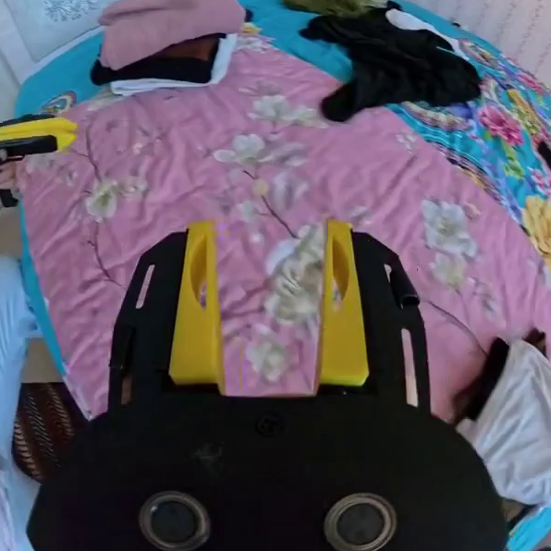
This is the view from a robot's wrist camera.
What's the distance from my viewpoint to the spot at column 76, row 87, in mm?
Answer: 477 mm
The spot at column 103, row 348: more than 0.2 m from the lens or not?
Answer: Yes
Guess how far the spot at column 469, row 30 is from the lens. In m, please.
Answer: 0.629 m
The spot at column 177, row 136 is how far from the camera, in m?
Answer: 0.405 m
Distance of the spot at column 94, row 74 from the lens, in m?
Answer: 0.368 m
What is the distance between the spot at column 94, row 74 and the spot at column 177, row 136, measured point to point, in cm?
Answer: 28.6 cm
